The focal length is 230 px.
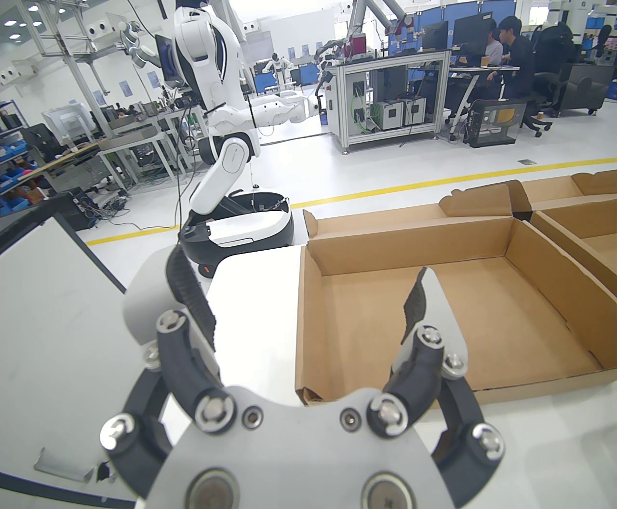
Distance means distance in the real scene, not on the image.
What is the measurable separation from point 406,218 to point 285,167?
8.418 feet

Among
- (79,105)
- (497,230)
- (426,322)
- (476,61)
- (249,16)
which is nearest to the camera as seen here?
(426,322)

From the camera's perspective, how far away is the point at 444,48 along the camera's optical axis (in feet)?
8.080

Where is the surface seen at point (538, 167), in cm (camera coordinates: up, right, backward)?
(83.2, 219.6, -195.0)

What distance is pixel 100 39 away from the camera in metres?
2.971

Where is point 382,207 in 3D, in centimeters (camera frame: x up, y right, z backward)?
(40.8, 66.3, -186.4)

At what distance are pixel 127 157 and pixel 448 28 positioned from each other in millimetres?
4605

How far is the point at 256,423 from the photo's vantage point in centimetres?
5.9

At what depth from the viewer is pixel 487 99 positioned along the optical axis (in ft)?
8.008

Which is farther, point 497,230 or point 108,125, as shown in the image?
point 108,125

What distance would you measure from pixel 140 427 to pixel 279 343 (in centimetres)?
26.8

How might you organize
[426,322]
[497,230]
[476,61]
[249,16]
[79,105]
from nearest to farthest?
[426,322] < [497,230] < [476,61] < [79,105] < [249,16]

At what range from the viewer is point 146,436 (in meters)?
0.065

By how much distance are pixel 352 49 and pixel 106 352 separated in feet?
10.991

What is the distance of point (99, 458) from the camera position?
30.6 cm

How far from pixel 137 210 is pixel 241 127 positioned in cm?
245.5

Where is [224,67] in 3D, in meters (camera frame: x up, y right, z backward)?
(0.813, -0.325, -0.947)

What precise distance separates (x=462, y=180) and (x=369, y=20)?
9.375 feet

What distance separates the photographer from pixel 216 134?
3.538 feet

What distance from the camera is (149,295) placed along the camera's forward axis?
87 mm

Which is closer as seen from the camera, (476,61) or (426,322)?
(426,322)

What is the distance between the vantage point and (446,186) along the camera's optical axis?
1928 millimetres

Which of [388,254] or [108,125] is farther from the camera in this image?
[108,125]
